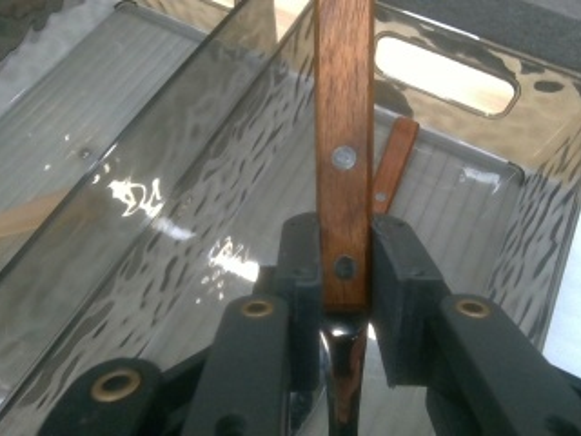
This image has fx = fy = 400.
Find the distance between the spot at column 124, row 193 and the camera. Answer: 194 millimetres
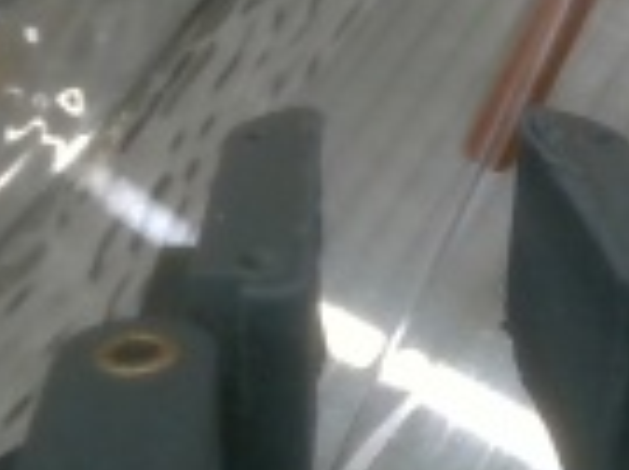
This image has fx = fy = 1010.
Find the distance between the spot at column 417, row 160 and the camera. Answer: 268 millimetres
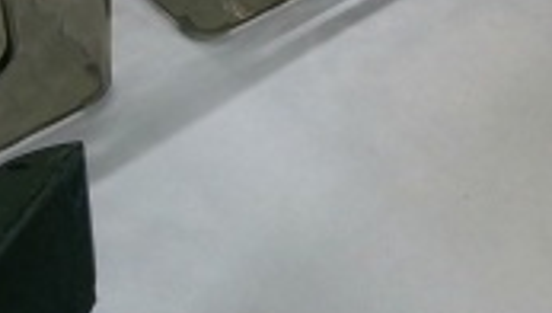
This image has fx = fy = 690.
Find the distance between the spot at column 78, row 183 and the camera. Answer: 94 millimetres
